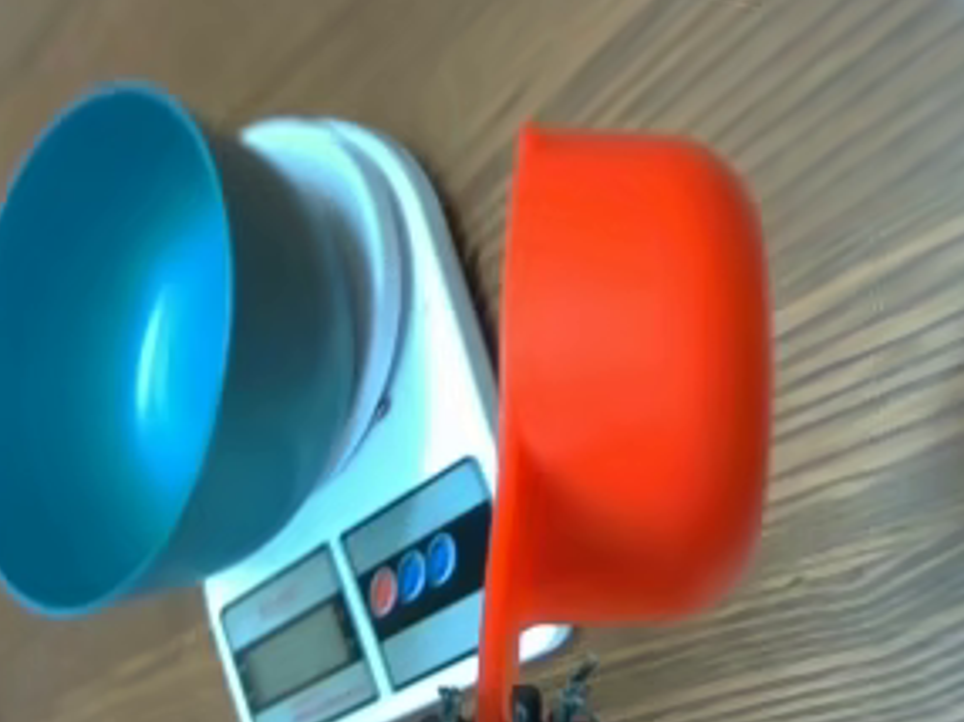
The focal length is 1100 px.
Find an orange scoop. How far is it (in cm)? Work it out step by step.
Pixel: (631, 291)
Edges: (500, 448), (762, 465)
Apparent size = √((762 - 500)² + (465 - 448)²) = 263 px
True size ≈ 2.4 cm
Depth = focal length · true size / apparent size = 1100 · 2.4 / 263 = 10.0 cm
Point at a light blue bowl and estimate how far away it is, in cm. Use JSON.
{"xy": [153, 399], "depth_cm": 41.8}
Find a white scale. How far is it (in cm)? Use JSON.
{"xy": [348, 602], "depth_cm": 37.0}
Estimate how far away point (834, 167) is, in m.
0.30
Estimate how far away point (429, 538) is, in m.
0.35
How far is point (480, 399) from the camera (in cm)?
34.4
